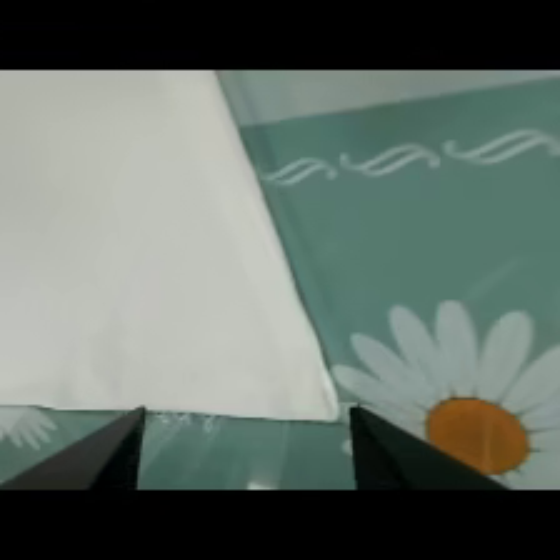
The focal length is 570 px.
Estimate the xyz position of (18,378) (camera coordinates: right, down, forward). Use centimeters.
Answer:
(-14.4, 4.3, 36.9)

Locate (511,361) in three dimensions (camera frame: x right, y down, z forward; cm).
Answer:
(9.8, 1.8, 20.9)

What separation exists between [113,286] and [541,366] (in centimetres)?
19.1

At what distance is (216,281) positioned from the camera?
0.833ft

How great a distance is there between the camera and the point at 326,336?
0.242 m

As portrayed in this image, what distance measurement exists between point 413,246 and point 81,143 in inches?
5.81

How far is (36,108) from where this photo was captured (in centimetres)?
25.1

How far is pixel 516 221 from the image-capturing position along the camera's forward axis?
0.187m

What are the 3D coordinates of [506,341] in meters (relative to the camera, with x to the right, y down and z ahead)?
(0.095, 0.011, 0.207)

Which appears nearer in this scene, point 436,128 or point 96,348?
point 436,128

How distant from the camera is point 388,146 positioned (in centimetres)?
19.4

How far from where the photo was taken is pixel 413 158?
19.2cm

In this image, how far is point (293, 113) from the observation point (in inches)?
8.00

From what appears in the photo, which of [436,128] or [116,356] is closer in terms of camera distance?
[436,128]

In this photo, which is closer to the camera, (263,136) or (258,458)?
(263,136)

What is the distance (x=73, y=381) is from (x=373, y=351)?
0.189m

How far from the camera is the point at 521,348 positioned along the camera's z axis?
0.673 feet

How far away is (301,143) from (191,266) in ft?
0.254

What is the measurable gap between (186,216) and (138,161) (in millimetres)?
30

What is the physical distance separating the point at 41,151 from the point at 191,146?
8.0 cm

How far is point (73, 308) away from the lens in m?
0.308
